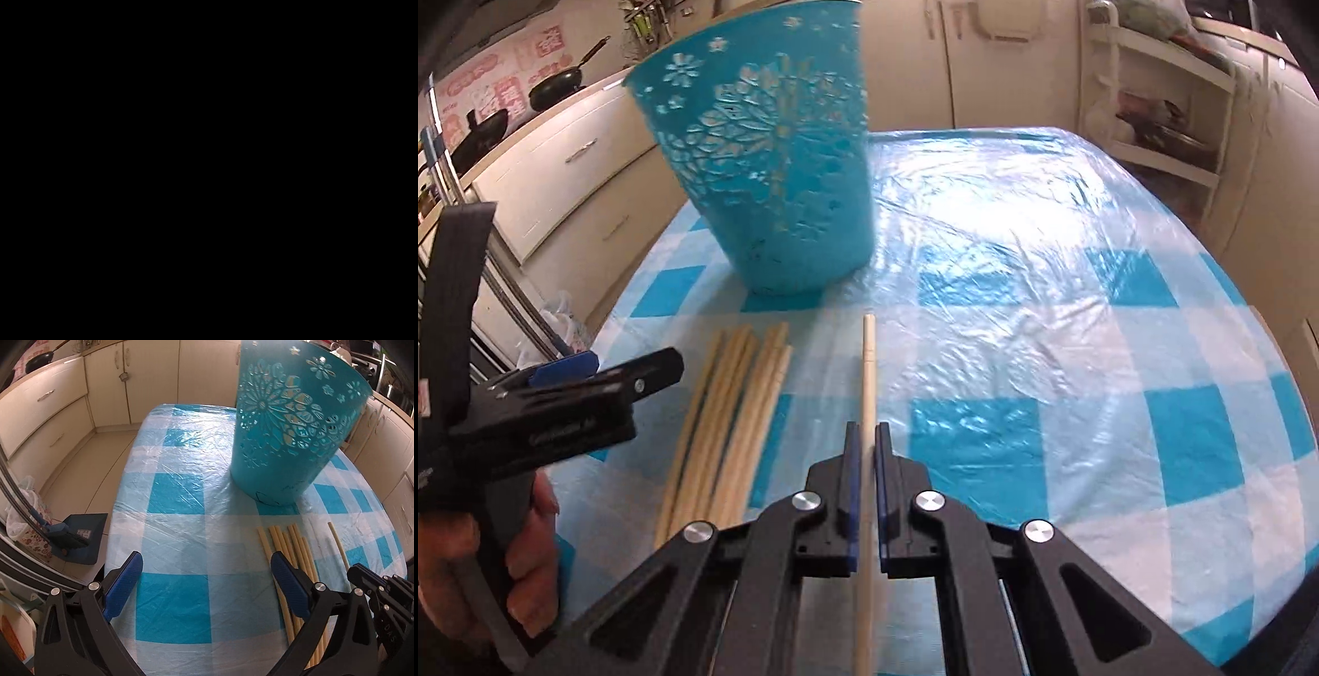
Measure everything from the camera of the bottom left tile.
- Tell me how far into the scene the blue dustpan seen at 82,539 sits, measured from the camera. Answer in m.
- 0.371 m
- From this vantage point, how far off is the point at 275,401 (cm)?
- 8.3 cm
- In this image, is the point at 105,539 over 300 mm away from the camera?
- Yes
